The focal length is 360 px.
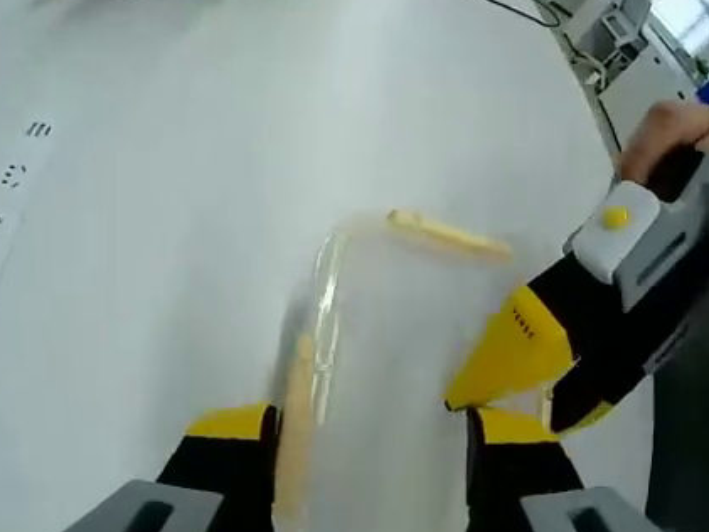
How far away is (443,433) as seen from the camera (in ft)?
0.62

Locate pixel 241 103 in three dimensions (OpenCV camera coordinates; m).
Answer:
(-0.084, -0.118, 0.233)

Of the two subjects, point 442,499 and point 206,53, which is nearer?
point 442,499

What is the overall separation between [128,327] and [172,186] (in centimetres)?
9.0

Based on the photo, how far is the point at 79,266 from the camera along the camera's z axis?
164 millimetres

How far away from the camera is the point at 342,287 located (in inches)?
8.15

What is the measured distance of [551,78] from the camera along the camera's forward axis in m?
0.40

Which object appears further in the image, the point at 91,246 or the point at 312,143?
the point at 312,143

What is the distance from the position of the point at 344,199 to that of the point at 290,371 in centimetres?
11.3

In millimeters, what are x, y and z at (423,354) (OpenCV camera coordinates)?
(41, 53, 205)

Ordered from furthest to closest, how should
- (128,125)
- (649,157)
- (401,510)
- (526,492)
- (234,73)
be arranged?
1. (234,73)
2. (128,125)
3. (401,510)
4. (649,157)
5. (526,492)

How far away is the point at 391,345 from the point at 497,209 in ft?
0.47

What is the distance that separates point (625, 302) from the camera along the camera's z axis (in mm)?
84

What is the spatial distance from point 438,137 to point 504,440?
248 mm

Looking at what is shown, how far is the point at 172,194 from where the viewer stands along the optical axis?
0.643ft

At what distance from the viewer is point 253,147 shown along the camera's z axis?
0.22m

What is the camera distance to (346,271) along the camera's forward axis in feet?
0.69

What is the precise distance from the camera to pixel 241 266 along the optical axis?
7.64 inches

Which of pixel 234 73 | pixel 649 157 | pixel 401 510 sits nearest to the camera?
pixel 649 157

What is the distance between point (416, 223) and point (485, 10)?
0.46m

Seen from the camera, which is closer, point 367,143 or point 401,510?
point 401,510

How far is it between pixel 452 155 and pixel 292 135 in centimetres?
12.8

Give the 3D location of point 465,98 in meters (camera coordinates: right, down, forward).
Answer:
(0.107, -0.163, 0.308)
